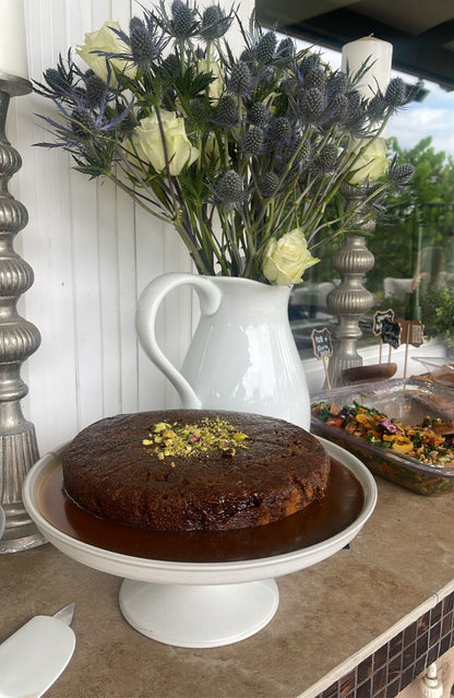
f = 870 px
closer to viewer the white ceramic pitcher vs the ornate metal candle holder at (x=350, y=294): the white ceramic pitcher
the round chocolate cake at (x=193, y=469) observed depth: 0.770m
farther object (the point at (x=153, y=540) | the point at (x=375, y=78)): the point at (x=375, y=78)
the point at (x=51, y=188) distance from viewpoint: 1.011m
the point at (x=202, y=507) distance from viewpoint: 0.737m
